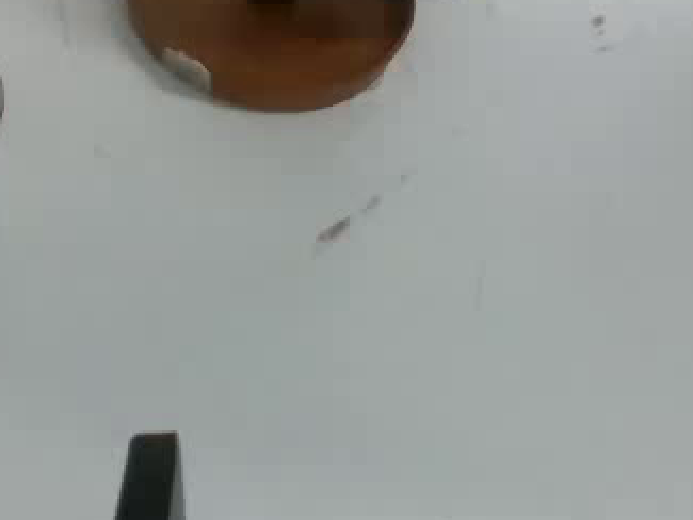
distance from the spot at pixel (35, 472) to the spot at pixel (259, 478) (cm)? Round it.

about 9 centimetres

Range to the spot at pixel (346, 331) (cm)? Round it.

about 57 centimetres

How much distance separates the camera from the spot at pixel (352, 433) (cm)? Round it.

about 54 centimetres

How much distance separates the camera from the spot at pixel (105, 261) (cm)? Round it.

about 56 centimetres

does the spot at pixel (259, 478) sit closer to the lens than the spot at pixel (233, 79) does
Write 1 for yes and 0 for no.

1

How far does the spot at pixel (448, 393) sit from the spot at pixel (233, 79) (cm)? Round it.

about 19 centimetres

